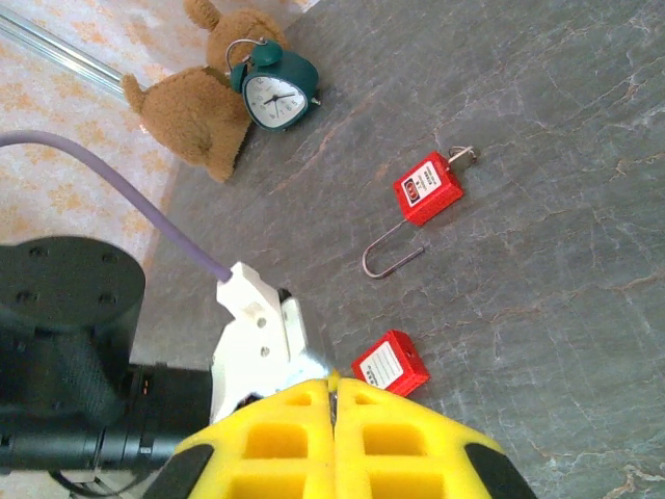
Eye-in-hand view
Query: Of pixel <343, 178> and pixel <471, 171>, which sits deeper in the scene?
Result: Pixel <343, 178>
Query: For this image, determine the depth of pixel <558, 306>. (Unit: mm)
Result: 234 millimeters
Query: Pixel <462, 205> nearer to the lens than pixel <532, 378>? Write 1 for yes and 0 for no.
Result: 0
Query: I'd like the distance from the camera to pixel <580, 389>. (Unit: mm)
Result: 214 millimeters
